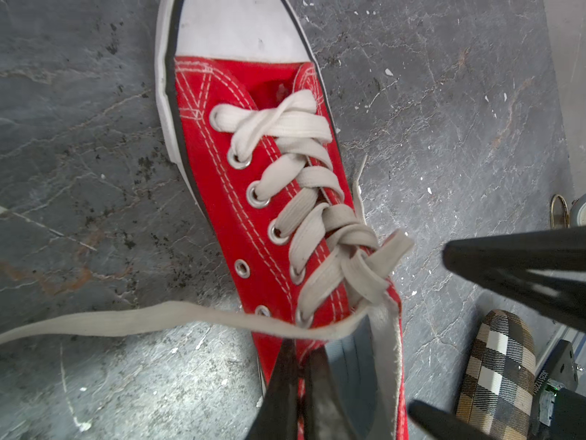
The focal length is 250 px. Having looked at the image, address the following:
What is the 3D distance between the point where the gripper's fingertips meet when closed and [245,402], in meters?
0.077

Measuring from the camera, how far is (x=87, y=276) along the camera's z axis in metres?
0.115

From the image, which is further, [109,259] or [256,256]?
[109,259]

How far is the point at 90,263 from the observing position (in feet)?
0.379

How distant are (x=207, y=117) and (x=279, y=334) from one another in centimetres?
7.5

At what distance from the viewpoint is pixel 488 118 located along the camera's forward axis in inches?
10.66

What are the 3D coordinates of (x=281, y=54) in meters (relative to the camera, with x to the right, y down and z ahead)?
(-0.005, -0.072, 0.111)

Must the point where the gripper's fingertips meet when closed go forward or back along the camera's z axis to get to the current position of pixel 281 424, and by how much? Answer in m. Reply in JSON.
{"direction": "back", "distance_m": 0.035}

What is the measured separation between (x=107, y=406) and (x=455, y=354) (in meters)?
0.273

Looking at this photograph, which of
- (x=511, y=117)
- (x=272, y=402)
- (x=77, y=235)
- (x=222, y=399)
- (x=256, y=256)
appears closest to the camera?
(x=272, y=402)

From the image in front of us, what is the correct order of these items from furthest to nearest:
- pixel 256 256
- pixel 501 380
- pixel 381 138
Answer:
pixel 501 380
pixel 381 138
pixel 256 256

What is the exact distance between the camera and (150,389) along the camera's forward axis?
12.6cm

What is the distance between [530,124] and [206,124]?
43.6 cm

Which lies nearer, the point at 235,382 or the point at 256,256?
the point at 256,256

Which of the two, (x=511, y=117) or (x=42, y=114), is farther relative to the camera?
(x=511, y=117)

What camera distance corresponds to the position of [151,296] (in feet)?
0.413

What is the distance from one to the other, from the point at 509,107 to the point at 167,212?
39.7 cm

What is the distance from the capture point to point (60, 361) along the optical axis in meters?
0.111

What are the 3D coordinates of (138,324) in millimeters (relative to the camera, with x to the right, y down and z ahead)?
(-73, 46, 122)

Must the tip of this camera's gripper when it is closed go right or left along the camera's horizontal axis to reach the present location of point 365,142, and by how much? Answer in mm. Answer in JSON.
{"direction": "right", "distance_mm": 53}

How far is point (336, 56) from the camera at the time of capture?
17.6 cm

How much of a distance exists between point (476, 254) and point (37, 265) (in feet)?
0.564

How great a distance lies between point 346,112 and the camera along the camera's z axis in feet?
0.590

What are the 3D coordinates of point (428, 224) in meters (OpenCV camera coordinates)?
(0.124, 0.004, 0.220)

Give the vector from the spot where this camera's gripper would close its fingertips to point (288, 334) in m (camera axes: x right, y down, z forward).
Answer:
(-0.005, -0.013, -0.018)

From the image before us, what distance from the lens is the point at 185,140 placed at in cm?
9.3

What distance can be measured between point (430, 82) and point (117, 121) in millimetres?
252
